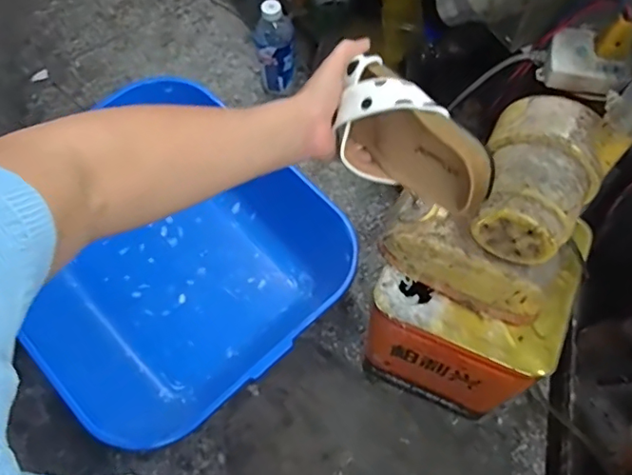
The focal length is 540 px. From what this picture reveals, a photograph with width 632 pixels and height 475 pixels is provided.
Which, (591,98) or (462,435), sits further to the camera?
(462,435)

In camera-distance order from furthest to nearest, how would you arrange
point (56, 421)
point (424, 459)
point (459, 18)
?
point (56, 421)
point (424, 459)
point (459, 18)

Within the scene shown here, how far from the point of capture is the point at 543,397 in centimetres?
93.3

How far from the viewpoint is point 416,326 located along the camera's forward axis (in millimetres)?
660

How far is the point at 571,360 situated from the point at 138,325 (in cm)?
77.7

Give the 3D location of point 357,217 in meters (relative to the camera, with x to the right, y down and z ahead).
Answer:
(0.089, -0.042, 1.133)

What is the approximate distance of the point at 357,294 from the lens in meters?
1.044

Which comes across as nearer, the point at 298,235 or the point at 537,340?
the point at 537,340

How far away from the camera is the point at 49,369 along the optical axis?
958mm

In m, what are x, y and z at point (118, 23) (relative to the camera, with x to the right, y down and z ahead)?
(-0.503, -0.547, 1.416)

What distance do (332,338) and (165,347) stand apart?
30.8 centimetres

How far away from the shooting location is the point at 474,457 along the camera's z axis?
34.65 inches

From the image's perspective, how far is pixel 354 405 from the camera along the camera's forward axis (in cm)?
95.7

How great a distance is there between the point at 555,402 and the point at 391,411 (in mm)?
279

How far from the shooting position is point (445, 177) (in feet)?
1.598

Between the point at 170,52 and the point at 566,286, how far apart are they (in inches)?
42.80

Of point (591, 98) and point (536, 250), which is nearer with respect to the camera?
point (536, 250)

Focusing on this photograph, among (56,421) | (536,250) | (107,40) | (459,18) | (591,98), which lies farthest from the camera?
(107,40)

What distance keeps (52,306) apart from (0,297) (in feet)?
2.921

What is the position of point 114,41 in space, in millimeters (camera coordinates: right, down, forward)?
(-494, -482, 1363)

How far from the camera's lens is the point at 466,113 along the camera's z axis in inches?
36.46

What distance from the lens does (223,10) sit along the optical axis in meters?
1.415

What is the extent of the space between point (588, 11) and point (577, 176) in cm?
21.9
